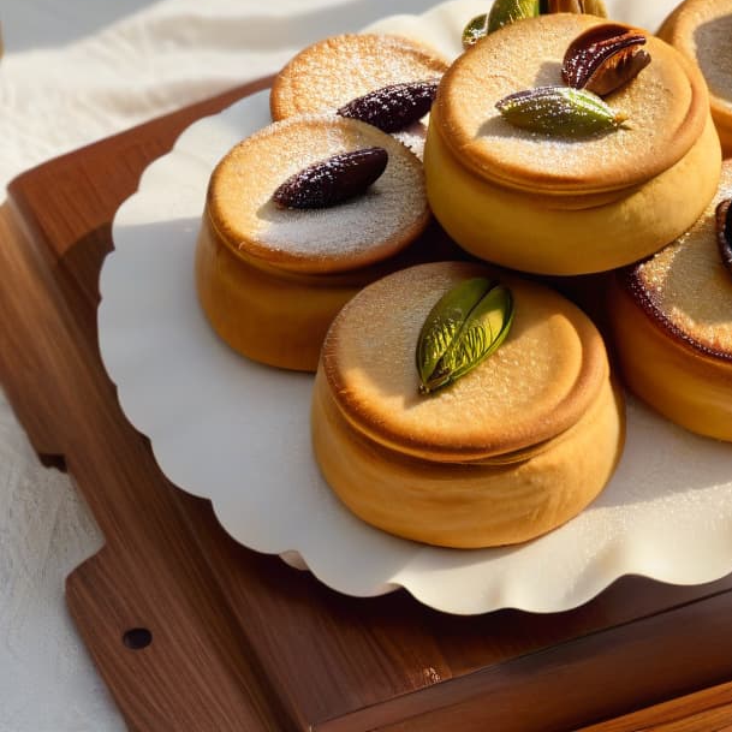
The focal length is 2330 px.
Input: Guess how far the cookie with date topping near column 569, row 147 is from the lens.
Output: 43.8 cm
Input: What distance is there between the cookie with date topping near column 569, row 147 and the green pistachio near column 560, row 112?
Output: 0.7 cm
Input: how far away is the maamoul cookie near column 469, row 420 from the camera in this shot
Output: 42.5 cm
